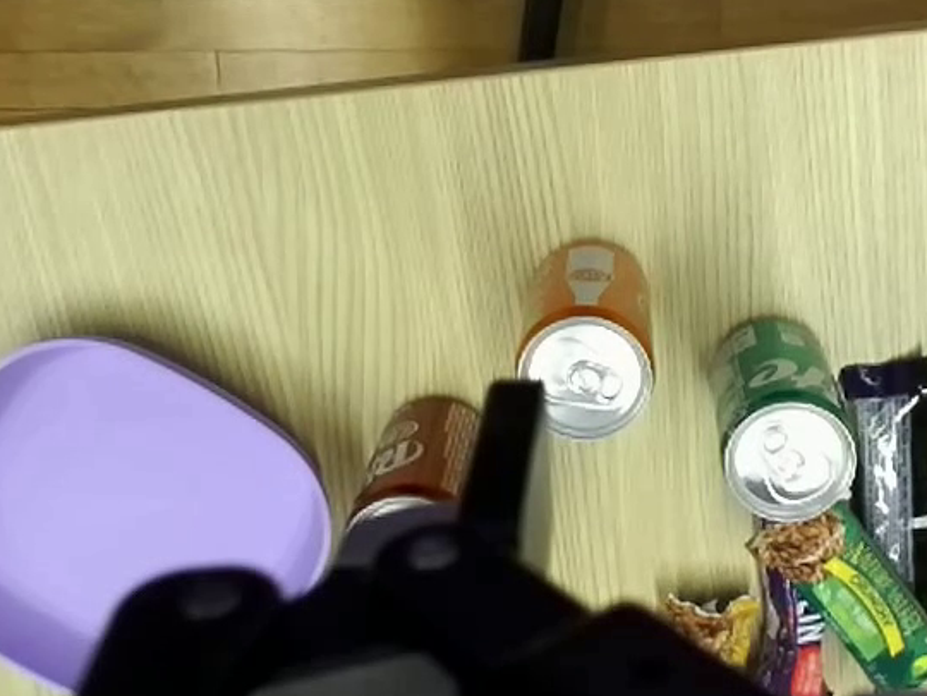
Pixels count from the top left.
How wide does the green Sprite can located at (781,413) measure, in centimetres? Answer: 5.1
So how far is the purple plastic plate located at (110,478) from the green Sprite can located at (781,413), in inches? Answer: 13.5
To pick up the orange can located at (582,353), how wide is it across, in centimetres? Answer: 5.0
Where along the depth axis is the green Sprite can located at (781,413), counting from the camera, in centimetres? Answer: 51.0
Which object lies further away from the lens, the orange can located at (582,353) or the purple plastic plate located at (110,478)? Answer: purple plastic plate
